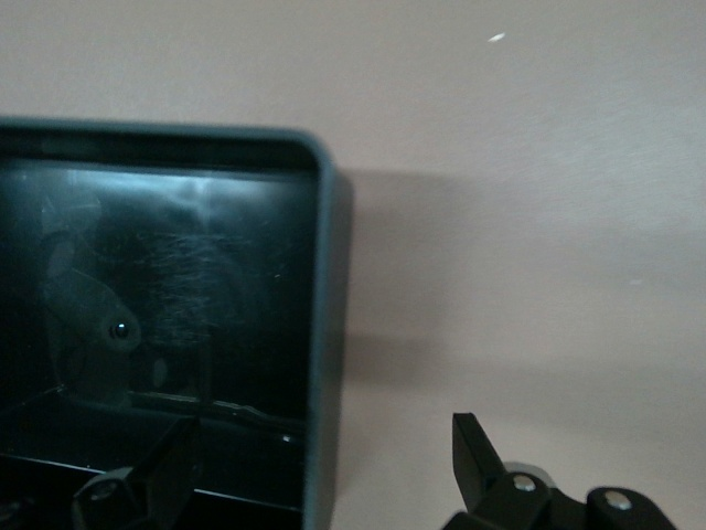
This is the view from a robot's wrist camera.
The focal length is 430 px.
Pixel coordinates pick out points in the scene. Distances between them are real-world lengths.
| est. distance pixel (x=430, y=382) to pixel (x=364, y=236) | 94 mm |
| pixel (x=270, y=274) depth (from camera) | 255 mm |
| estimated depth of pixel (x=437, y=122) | 231 mm |
